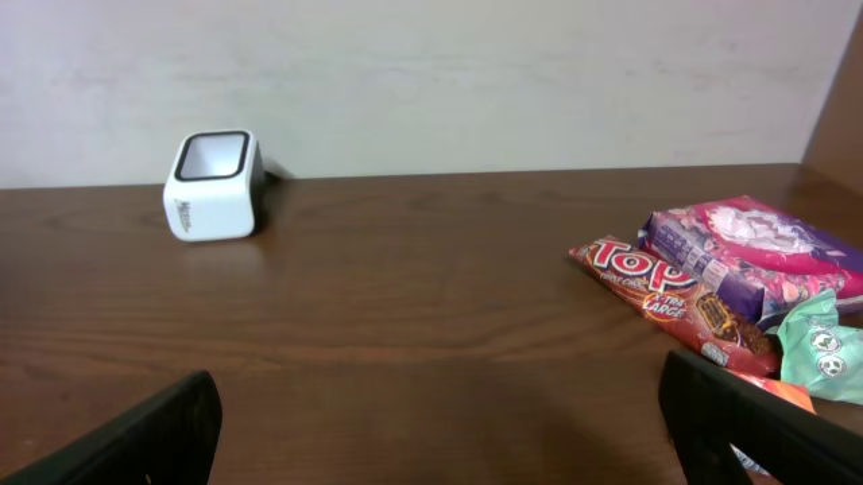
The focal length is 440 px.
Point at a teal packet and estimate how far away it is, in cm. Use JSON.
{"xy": [823, 344], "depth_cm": 26.8}
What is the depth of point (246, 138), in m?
0.503
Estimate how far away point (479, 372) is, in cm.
31.0
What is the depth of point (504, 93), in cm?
56.1
